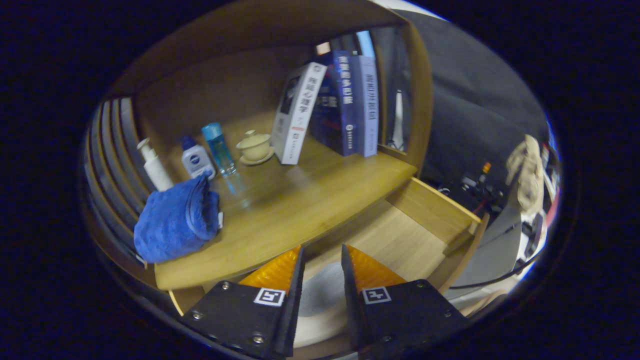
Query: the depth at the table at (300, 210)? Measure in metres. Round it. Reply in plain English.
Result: In camera coordinates, the table at (300, 210) has a depth of 0.23 metres.
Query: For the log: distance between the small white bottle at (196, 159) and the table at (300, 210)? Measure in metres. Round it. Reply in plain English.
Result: The Euclidean distance from the small white bottle at (196, 159) to the table at (300, 210) measures 0.27 metres.
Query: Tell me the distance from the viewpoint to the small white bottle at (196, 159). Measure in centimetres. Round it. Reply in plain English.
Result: Along the camera's viewing axis, the small white bottle at (196, 159) is 28 centimetres out.
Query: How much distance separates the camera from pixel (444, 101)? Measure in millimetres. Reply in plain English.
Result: Pixel (444, 101) lies at roughly 594 millimetres from the camera.
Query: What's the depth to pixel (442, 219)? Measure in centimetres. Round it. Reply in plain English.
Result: Pixel (442, 219) is at a depth of 24 centimetres.
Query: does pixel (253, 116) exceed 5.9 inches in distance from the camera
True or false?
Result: true
